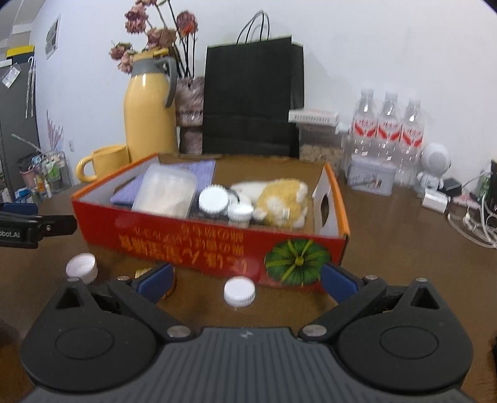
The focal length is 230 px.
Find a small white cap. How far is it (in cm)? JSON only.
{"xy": [240, 291], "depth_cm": 20.3}
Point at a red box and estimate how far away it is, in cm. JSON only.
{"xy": [199, 239], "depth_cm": 20.7}
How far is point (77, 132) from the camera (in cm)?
117.8
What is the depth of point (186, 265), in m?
0.23
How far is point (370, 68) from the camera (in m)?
0.44
